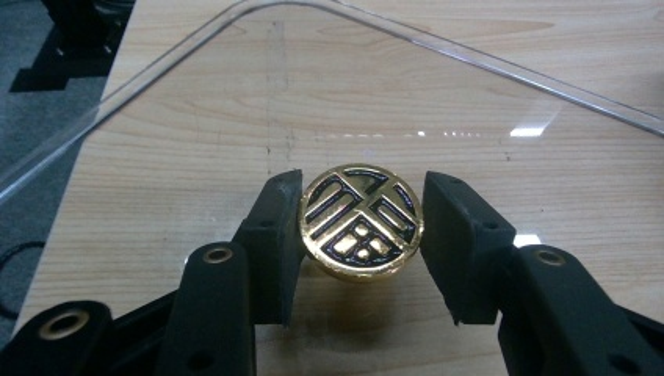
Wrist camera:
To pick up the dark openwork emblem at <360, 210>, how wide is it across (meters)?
Around 0.031 meters.

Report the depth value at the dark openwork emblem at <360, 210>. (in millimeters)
Around 88 millimeters.

